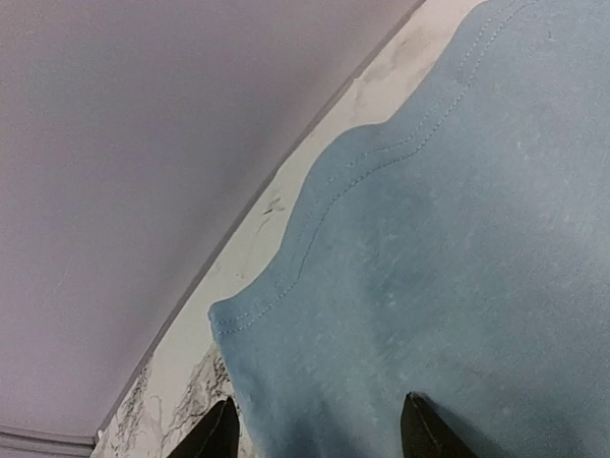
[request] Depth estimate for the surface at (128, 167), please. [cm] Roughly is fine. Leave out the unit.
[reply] 18
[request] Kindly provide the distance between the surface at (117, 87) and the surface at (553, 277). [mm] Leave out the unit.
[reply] 204
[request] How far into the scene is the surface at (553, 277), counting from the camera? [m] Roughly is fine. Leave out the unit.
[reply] 0.07
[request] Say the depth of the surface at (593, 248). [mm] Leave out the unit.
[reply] 67
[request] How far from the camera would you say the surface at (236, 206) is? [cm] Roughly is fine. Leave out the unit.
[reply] 23
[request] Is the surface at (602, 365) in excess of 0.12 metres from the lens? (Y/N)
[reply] N
